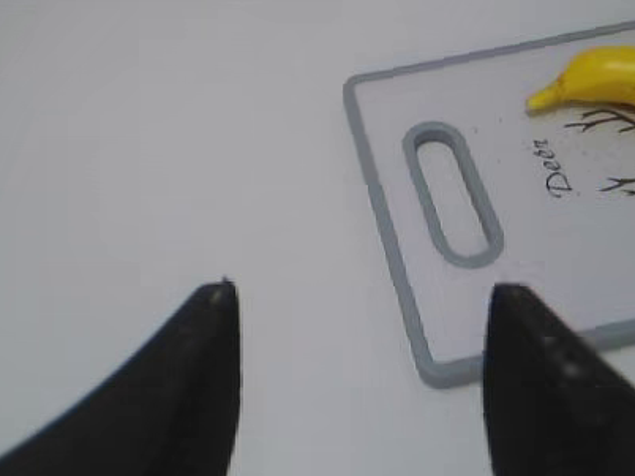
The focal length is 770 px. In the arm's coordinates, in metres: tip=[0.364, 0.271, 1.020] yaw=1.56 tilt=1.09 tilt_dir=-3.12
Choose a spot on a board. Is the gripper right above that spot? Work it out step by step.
Board: pixel (390, 209)
Going straight down, the gripper lands: below the image
Gap right in the image ~ 0.011 m
Gap up in the image ~ 0.224 m
Image right, in the arm's axes = (cos(yaw), sin(yaw)) = (cos(1.56), sin(1.56)) = (0.011, 1.000)
Image up, in the arm's axes = (-sin(yaw), cos(yaw)) = (-1.000, 0.011)
Move = gap right * image right + gap up * image up = 0.011 * (0.011, 1.000) + 0.224 * (-1.000, 0.011) = (-0.224, 0.013) m
New position = tip + move = (0.364, 0.271) + (-0.224, 0.013) = (0.140, 0.284) m
Distance to move = sqrt((-0.224)**2 + 0.013**2) = 0.224 m
Lined up (within 0.02 m)? 0.224 >= 0.02, so no
